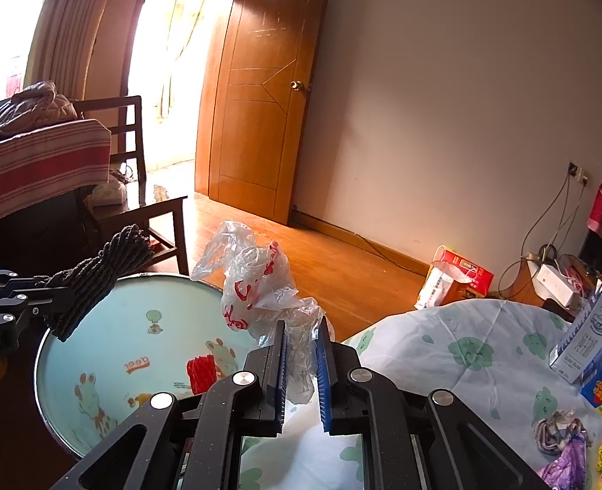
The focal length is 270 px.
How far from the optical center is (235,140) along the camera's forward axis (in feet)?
6.089

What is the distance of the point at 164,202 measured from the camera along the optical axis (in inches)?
35.19

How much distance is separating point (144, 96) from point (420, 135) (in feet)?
10.067

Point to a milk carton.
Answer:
[583, 339]

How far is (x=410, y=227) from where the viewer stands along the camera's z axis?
1579 mm

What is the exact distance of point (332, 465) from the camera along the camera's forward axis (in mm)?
124

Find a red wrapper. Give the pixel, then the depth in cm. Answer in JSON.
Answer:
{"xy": [201, 372], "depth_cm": 28.8}

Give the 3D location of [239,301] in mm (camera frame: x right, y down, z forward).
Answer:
(-33, 30, 138)

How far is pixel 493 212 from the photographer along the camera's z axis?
1.262 m

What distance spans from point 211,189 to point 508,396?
228.5 centimetres

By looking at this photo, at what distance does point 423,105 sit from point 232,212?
1.523 meters

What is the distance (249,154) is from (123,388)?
5.889 ft

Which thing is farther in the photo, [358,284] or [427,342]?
[358,284]

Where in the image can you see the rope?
(97, 274)

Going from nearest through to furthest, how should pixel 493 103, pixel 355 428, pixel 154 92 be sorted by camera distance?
pixel 355 428, pixel 493 103, pixel 154 92

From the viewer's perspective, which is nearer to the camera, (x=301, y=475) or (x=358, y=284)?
(x=301, y=475)

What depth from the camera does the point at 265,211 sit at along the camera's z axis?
1950mm

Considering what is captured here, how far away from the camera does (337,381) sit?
7.4 centimetres

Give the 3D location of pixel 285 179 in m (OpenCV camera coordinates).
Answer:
(-0.101, -0.443, 1.775)

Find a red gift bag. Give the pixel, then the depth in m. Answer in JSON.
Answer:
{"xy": [457, 278], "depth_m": 1.151}

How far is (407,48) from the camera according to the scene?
1.184 metres
